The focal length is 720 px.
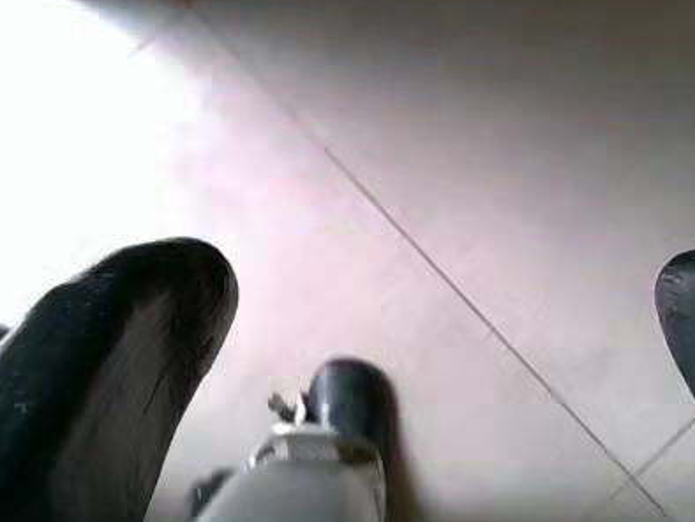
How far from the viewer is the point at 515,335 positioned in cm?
62.2

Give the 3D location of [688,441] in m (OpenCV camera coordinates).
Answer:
(0.296, 0.156, 0.616)

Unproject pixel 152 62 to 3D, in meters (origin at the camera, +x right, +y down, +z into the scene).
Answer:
(-0.178, -0.182, 0.648)

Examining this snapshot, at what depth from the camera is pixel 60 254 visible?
2.160ft

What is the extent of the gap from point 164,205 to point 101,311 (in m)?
0.597

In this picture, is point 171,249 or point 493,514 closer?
point 171,249

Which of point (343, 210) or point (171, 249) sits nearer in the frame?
point (171, 249)

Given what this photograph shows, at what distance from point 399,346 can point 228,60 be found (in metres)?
0.300

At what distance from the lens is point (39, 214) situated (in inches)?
25.98

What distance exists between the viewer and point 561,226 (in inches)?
24.33

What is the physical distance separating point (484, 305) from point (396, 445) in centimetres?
14.2

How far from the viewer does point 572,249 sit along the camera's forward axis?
0.616 meters

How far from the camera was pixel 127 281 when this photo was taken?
0.078 metres

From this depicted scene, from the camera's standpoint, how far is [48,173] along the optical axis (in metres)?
0.658

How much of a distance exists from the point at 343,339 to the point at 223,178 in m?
0.179

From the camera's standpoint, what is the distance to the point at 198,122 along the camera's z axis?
2.117ft

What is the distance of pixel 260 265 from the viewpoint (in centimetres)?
64.1

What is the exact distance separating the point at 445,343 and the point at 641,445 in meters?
0.190

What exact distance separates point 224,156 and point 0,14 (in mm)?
252

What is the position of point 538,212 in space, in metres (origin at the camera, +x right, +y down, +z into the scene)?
(0.169, -0.043, 0.620)

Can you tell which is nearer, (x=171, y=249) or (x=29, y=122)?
(x=171, y=249)
